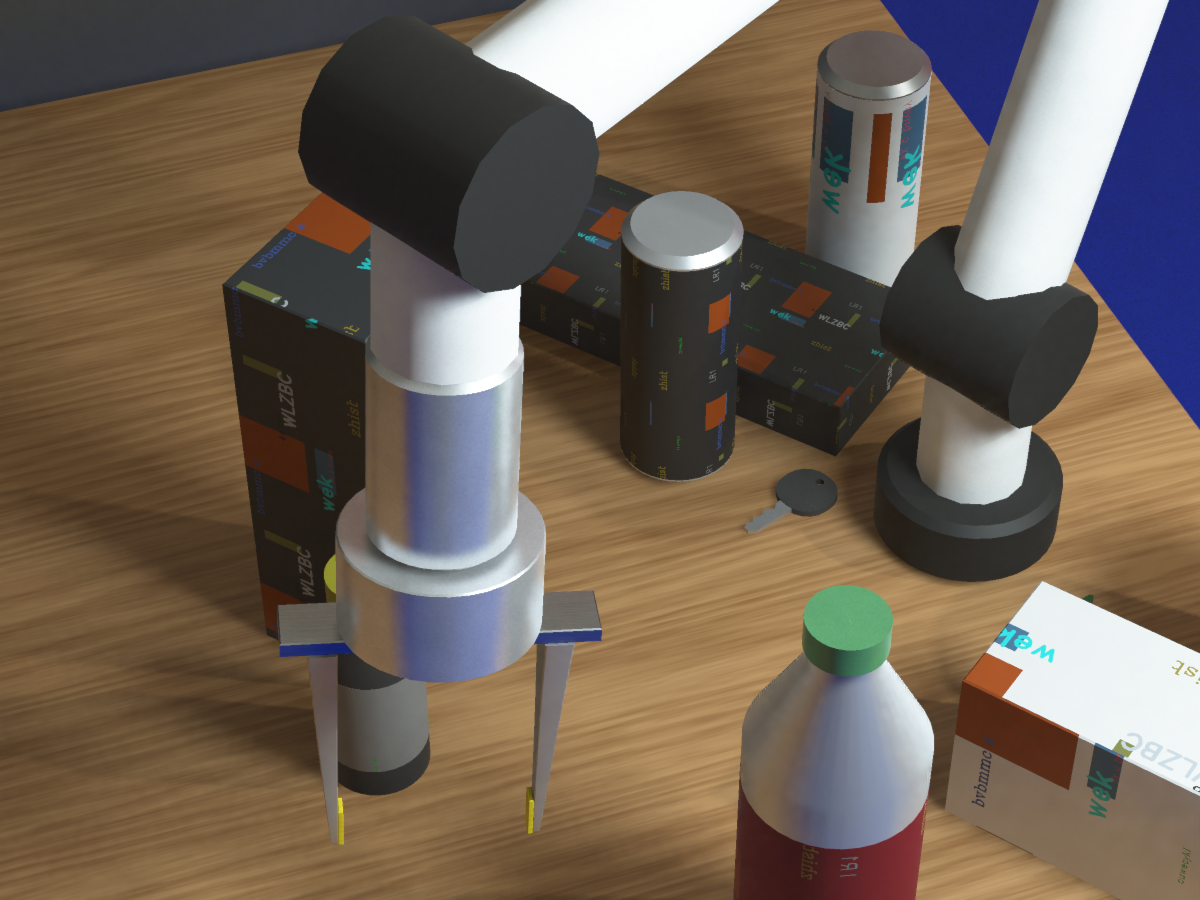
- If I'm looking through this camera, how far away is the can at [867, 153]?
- 50.1 inches
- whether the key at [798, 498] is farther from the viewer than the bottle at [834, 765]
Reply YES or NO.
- YES
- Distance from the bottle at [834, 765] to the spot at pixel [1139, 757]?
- 6.3 inches
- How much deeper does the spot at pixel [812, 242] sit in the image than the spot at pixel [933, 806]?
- 8.4 inches
